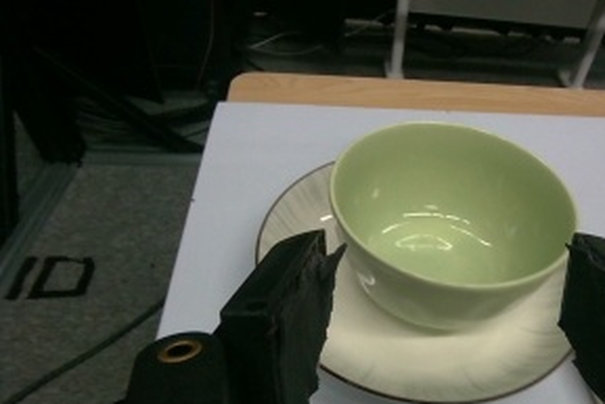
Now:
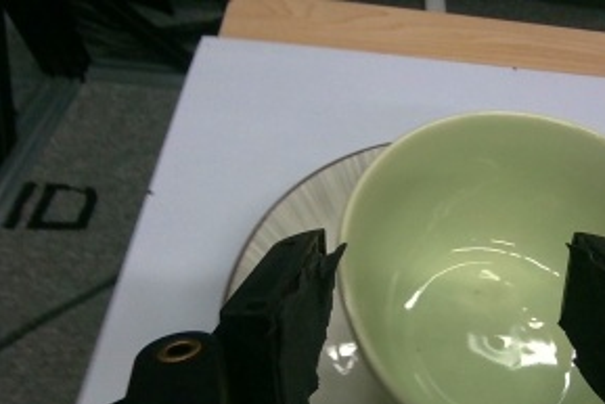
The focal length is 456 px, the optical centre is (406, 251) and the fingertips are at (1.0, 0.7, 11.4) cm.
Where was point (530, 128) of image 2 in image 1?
[447, 132]
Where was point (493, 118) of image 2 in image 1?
[421, 125]
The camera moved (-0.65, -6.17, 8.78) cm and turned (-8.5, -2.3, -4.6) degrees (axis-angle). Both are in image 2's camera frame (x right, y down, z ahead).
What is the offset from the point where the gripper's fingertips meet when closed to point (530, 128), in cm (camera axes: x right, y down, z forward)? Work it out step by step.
Same point in image 1: (447, 132)
Lens distortion: small
With the camera's turn undone = (447, 132) rotated by (8.5, 2.3, 4.6) degrees = (481, 60)
Parallax in y = 60 − 128 = -68 px
Pixels from centre = 60 − 251 = -191 px
Depth = (focal length × move down − pixels from centre × move ahead) / parallax = (456 × (-6.17) − (-191) × 8.78) / (-68) = (-2813.52 − (-1676.98)) / (-68) = -1136.54 / (-68) = 16.7 cm
Right of the camera = (x − centre x) × depth / focal length = (530 − 406) × 16.7 / 456 = 4.5 cm
Down from the camera = (y − centre y) × depth / focal length = (128 − 251) × 16.7 / 456 = -4.5 cm
From the fingertips = (right, down, depth) − fingertips = (4.5, -4.5, 16.7) − (1.0, 0.7, 11.4) = (3.5, -5.2, 5.3) cm
Would the fingertips close on that exact spot? no
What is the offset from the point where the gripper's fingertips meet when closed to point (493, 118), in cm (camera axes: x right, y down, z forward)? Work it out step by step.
Same point in image 1: (421, 125)
Lens distortion: small
With the camera's turn undone = (421, 125) rotated by (8.5, 2.3, 4.6) degrees = (454, 51)
Parallax in y = 51 − 118 = -67 px
Pixels from centre = 51 − 251 = -200 px
Depth = (focal length × move down − pixels from centre × move ahead) / parallax = (456 × (-6.17) − (-200) × 8.78) / (-67) = (-2813.52 − (-1756)) / (-67) = -1057.52 / (-67) = 15.8 cm
Right of the camera = (x − centre x) × depth / focal length = (493 − 406) × 15.8 / 456 = 3.0 cm
Down from the camera = (y − centre y) × depth / focal length = (118 − 251) × 15.8 / 456 = -4.6 cm
From the fingertips = (right, down, depth) − fingertips = (3.0, -4.6, 15.8) − (1.0, 0.7, 11.4) = (2.0, -5.3, 4.4) cm
Would the fingertips close on that exact spot? no
